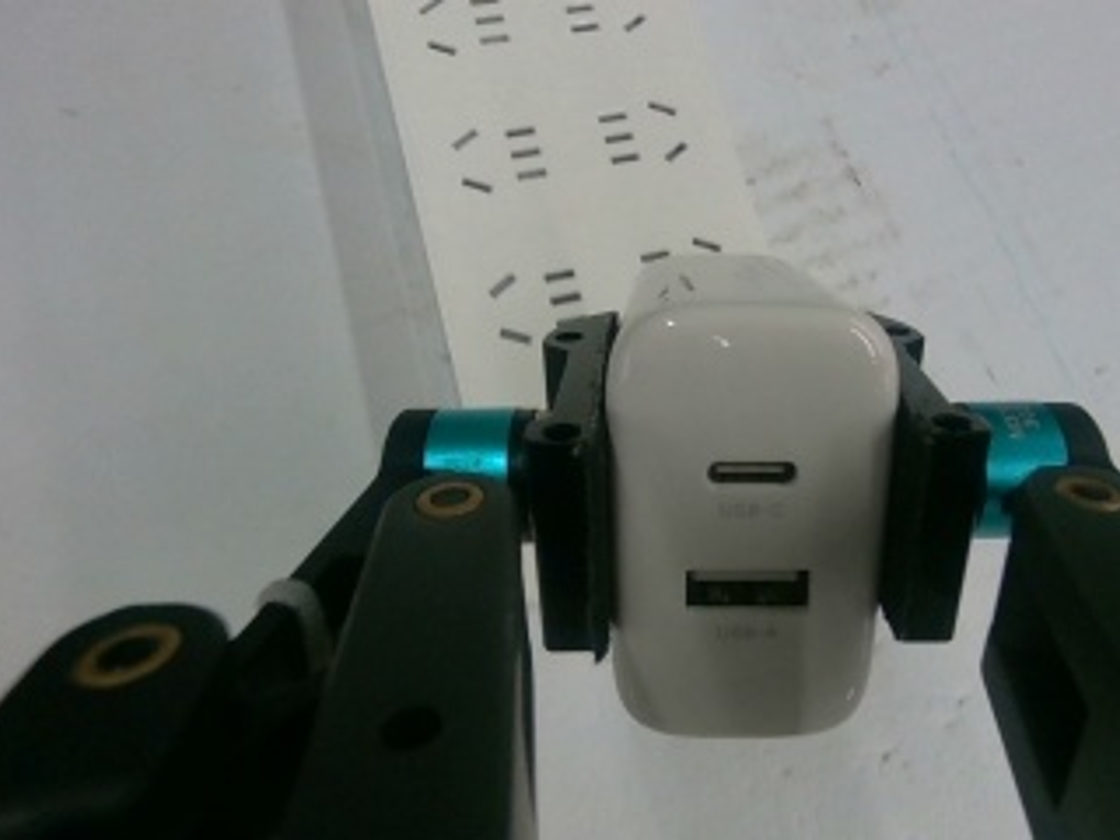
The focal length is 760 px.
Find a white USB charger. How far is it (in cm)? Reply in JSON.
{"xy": [750, 509], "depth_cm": 9.1}
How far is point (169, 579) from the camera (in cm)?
18.5
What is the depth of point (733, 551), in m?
0.092
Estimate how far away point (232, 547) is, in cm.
18.9
